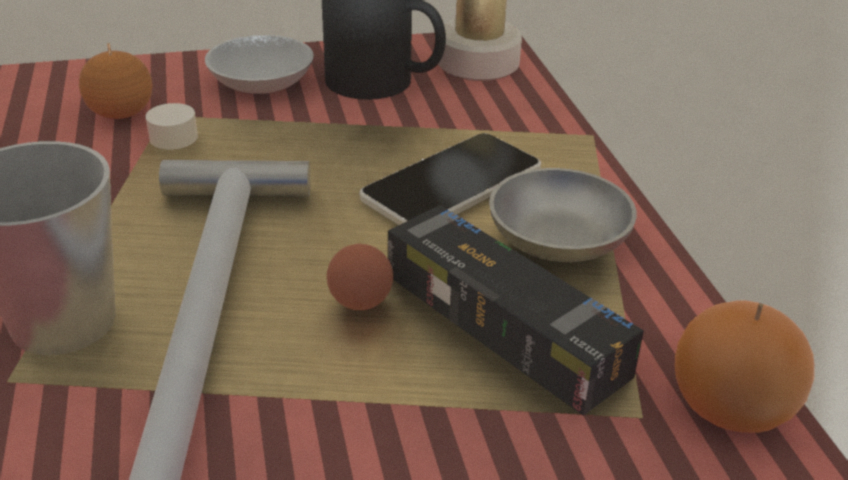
The distance of the ball near x=359, y=276 from the hammer near x=204, y=295 is about four inches.
The cylinder near x=171, y=126 lies at roughly thirty inches from the camera.
The estimated depth of the ball near x=359, y=276 from the camera is twenty-three inches.
